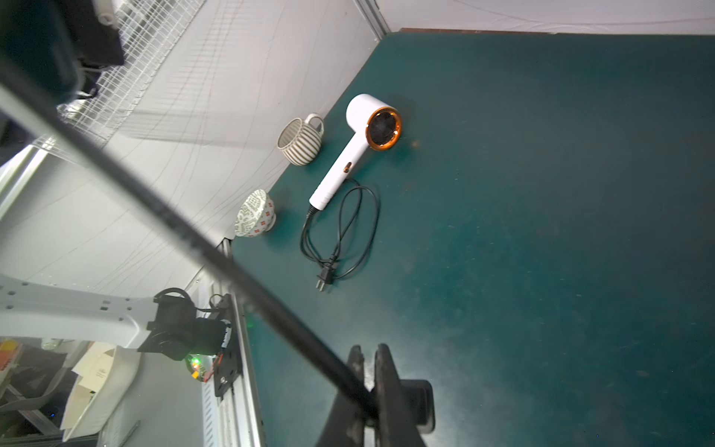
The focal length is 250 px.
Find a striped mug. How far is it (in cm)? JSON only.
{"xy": [300, 145], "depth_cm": 62.1}
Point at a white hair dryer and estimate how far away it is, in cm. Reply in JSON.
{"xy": [348, 155], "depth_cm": 51.3}
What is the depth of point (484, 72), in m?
0.444
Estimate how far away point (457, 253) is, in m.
0.330
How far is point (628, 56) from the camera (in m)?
0.314
